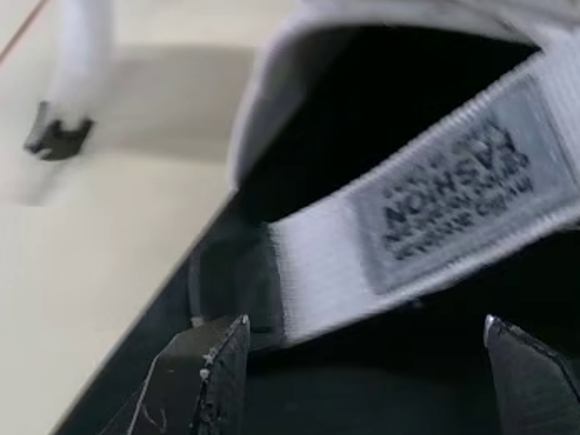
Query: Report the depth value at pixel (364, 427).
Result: 9.4 cm, roughly.
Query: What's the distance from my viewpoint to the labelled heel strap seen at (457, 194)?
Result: It's 10.5 cm away.
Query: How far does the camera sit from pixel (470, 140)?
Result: It's roughly 10.2 cm from the lens.
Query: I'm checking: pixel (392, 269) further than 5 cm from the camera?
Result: yes
